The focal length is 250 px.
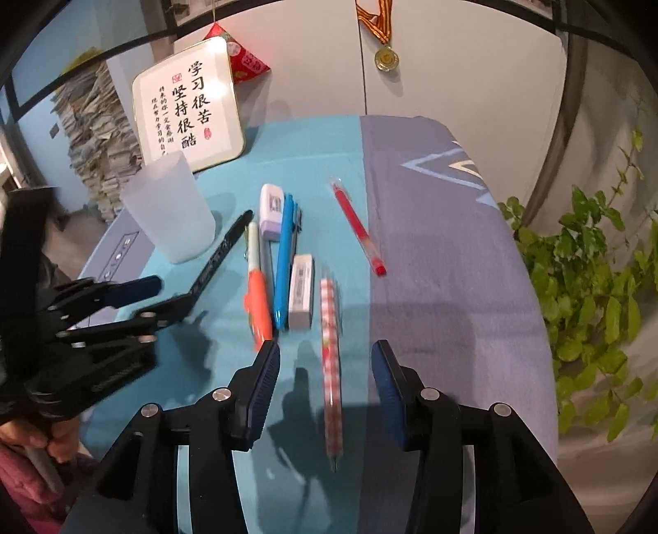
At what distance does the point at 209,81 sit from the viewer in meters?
0.280

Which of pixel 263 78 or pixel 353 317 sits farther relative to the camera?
pixel 263 78

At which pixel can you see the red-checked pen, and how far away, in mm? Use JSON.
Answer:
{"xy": [331, 361], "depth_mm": 149}

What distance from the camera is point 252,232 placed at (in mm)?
231

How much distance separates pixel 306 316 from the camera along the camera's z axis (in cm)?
17.4

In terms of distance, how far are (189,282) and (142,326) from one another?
10.8 centimetres

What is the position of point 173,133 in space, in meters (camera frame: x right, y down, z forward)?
(-0.255, -0.245, 0.313)

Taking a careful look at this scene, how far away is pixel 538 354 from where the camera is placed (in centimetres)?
13.5

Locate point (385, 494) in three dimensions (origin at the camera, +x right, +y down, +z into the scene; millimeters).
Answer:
(34, 125, 105)

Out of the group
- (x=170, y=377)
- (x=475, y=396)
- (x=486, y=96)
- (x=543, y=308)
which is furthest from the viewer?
(x=486, y=96)

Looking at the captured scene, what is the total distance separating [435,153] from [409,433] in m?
0.350

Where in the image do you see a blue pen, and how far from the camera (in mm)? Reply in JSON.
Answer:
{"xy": [283, 263], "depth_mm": 195}

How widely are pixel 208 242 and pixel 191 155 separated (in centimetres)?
21.9

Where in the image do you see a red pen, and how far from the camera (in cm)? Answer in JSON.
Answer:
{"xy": [357, 225], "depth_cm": 22.5}

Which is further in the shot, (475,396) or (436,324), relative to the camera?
(436,324)

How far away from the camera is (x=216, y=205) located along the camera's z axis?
28.5 cm

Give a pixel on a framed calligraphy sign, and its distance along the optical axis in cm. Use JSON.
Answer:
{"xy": [188, 111], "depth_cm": 30.0}

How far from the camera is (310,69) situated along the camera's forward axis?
0.456 meters

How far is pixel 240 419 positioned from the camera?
65 millimetres

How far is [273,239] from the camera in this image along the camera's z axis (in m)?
0.228

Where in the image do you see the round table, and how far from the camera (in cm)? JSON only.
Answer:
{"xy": [444, 247], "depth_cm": 20.5}

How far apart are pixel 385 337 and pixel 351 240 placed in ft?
0.314

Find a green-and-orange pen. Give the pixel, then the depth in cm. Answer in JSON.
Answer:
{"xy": [256, 288], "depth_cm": 17.8}
